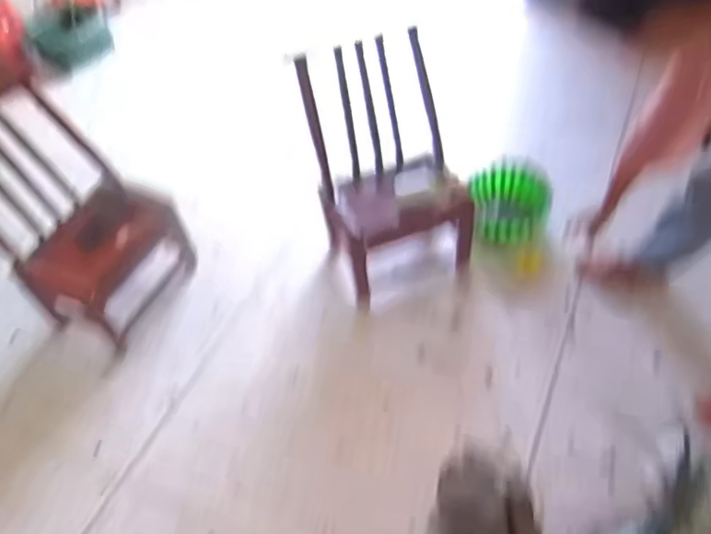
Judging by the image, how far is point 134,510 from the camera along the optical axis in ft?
4.393

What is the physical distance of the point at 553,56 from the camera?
2.137 metres

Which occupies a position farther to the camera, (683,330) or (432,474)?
(683,330)

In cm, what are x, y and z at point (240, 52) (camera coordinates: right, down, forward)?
(-48.4, -90.7, 235.6)

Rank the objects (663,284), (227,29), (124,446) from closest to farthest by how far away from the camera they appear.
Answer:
(124,446) → (663,284) → (227,29)

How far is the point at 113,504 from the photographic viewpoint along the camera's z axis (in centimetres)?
135.4

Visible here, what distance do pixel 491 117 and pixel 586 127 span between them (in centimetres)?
40.0

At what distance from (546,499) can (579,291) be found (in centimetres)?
63.0

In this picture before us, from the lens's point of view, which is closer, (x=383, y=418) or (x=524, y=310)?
(x=383, y=418)

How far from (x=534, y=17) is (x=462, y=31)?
11.72 inches

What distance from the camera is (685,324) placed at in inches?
58.77

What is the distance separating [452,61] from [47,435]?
2006 millimetres

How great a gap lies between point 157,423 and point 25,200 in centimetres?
73.3

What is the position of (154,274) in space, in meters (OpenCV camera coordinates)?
(-0.628, 0.024, 1.742)

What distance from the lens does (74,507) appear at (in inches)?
53.32

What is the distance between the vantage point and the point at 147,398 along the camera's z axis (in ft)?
4.977

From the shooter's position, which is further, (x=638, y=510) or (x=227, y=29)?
(x=227, y=29)

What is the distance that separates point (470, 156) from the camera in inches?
95.89

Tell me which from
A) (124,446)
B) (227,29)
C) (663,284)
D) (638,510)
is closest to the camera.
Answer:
(638,510)

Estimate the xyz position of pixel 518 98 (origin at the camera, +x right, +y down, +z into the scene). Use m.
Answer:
(0.662, -0.689, 2.275)

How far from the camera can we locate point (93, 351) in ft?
5.309

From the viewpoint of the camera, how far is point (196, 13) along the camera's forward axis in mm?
2397

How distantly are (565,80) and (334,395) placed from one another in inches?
59.23
